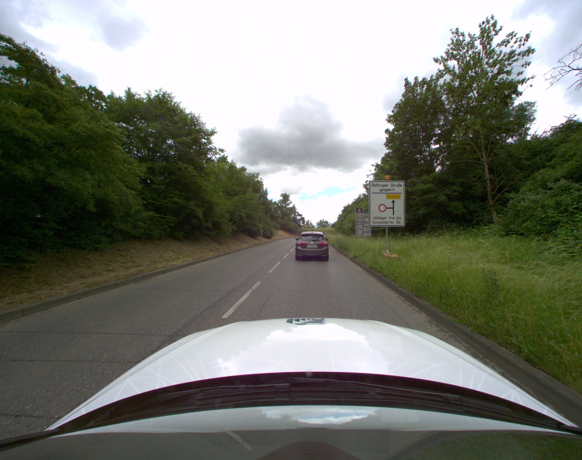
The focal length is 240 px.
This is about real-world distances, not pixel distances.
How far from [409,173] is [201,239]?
1680cm

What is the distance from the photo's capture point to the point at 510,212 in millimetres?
11992

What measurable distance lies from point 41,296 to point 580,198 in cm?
1691

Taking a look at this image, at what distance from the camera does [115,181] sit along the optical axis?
691 cm

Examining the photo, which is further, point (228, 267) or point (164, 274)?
point (228, 267)

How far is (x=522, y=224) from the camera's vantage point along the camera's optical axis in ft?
30.5

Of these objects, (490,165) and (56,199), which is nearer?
(56,199)

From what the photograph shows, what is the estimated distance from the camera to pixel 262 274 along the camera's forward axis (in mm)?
8326

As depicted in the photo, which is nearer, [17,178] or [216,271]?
[17,178]

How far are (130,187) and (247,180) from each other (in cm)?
1571

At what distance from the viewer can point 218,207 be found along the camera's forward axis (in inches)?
694

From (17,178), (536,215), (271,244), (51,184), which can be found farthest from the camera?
(271,244)

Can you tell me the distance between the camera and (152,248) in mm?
11990

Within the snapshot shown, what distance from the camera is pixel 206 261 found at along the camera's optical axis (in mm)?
11936

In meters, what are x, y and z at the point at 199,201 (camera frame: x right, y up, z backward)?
(-5.69, 1.76, -15.18)

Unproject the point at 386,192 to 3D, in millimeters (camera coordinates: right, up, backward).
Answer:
(4258, 1632, -10288)

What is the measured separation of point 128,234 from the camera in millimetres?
11009

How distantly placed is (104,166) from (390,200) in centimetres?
1017

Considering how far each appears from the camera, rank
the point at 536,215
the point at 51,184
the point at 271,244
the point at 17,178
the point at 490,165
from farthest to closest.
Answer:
the point at 271,244 → the point at 490,165 → the point at 536,215 → the point at 51,184 → the point at 17,178

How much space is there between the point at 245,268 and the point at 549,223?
12270mm

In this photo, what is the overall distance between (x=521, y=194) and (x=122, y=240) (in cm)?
1914

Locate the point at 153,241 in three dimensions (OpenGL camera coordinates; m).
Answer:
(-7.20, -0.60, -12.84)

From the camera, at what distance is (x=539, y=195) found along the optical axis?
9599 mm
